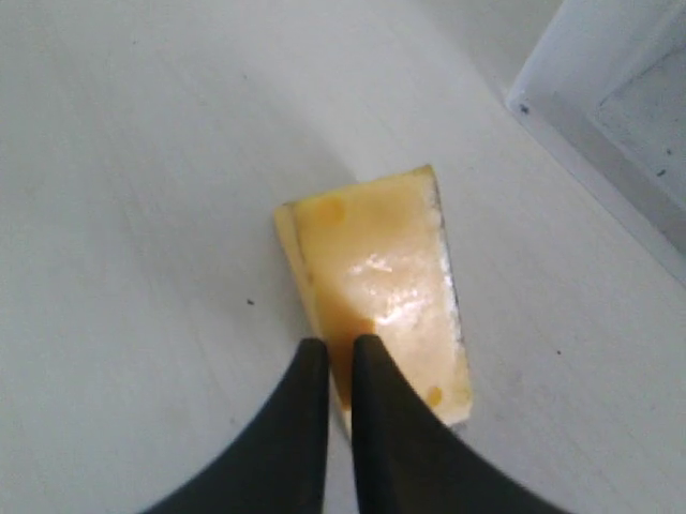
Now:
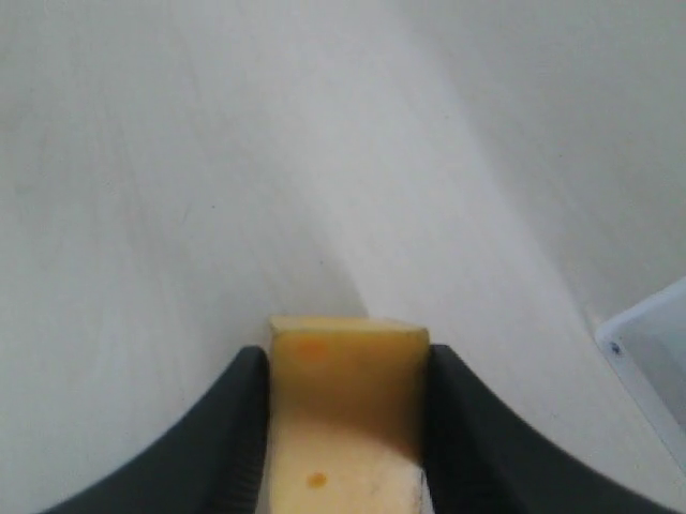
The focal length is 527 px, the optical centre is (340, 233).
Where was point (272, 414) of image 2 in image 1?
moved
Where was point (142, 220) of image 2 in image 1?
[90, 77]
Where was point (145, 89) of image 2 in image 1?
out of view
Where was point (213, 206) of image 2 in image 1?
[154, 59]
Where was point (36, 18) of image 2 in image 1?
out of view
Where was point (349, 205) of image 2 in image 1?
[280, 43]
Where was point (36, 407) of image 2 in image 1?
[25, 231]
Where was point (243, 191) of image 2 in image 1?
[180, 43]
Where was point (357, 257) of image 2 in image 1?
[293, 85]
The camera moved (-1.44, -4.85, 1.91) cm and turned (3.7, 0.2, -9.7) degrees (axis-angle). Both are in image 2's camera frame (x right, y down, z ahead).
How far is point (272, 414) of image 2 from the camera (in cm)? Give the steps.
Match in image 1: it moved, so can't triangulate
Depth by eye: about 10.2 cm
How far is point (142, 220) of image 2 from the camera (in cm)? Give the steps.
Match in image 1: (90, 77)
Lens distortion: small
Corrected for the turn = (90, 77) rotated by (-3.7, -0.2, 9.7) degrees = (119, 74)
Disparity in y = 74 - 220 = -146 px
Pixels from centre = 74 - 233 = -159 px
Depth = (focal length * move down - pixels from centre * move ahead) / disparity = (527 * (-4.85) - (-159) * 1.91) / (-146) = (-2555.95 - (-303.69)) / (-146) = -2252.26 / (-146) = 15.4 cm
